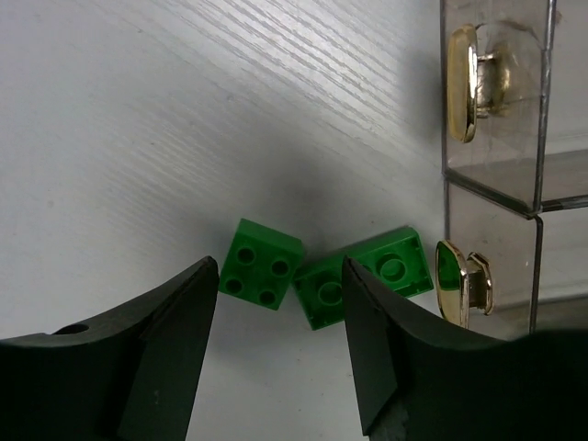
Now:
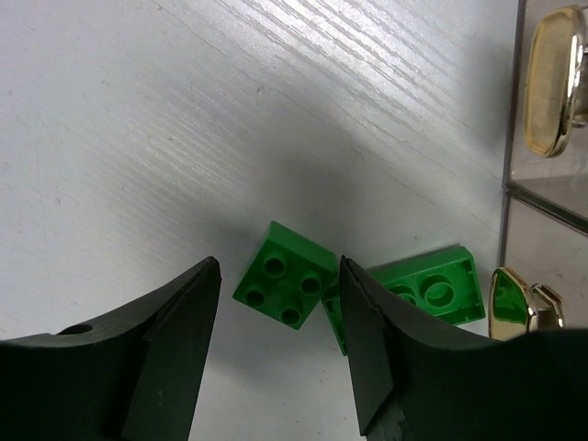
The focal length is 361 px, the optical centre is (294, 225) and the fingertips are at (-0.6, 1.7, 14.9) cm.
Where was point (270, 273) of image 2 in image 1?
[243, 261]
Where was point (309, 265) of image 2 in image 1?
[276, 250]
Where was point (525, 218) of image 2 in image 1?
[460, 198]
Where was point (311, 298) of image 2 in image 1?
[283, 279]
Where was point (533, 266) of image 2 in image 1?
[468, 238]
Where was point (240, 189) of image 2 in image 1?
[215, 185]
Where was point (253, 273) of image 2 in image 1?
[229, 264]
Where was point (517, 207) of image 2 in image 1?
[454, 189]
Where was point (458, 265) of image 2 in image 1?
[407, 243]
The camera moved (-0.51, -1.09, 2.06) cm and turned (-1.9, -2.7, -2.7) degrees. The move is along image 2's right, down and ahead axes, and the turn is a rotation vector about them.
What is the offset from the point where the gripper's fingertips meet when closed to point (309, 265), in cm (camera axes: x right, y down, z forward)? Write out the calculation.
In image 1: (276, 250)
Lens distortion: small
Without the rotation = (276, 250) rotated by (1.9, 2.7, 2.7) degrees = (292, 237)
Parallax in y = 237 − 265 = -28 px
Pixels from centre = 237 − 225 = 12 px
Depth = (focal length × move down − pixels from centre × move ahead) ÷ parallax = (361 × (-1.09) − 12 × 2.06) ÷ (-28) = (-393.49 − 24.72) ÷ (-28) = -418.21 ÷ (-28) = 14.9 cm
Right of the camera = (x − centre x) × depth ÷ focal length = (309 − 294) × 14.9 ÷ 361 = 0.6 cm
Down from the camera = (y − centre y) × depth ÷ focal length = (265 − 225) × 14.9 ÷ 361 = 1.7 cm
From the fingertips = (right, down, depth) − fingertips = (0.6, 1.7, 14.9) − (-0.6, 1.7, 14.9) = (1.2, 0.0, 0.0) cm
If I closed now, would that point be between the fingertips? yes
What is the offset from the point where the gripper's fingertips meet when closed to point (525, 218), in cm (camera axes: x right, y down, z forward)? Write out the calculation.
In image 1: (460, 198)
Lens distortion: small
Without the rotation = (460, 198) rotated by (1.9, 2.7, 2.7) degrees = (483, 194)
Parallax in x = 483 − 525 = -42 px
Pixels from centre = 483 − 294 = 189 px
Depth = (focal length × move right − pixels from centre × move ahead) ÷ parallax = (361 × (-0.51) − 189 × 2.06) ÷ (-42) = (-184.11 − 389.34) ÷ (-42) = -573.45 ÷ (-42) = 13.7 cm
Right of the camera = (x − centre x) × depth ÷ focal length = (525 − 294) × 13.7 ÷ 361 = 8.8 cm
Down from the camera = (y − centre y) × depth ÷ focal length = (218 − 225) × 13.7 ÷ 361 = -0.3 cm
From the fingertips = (right, down, depth) − fingertips = (8.8, -0.3, 13.7) − (-0.6, 1.7, 14.9) = (9.4, -2.0, -1.2) cm
If I closed now, would that point be between the fingertips? no
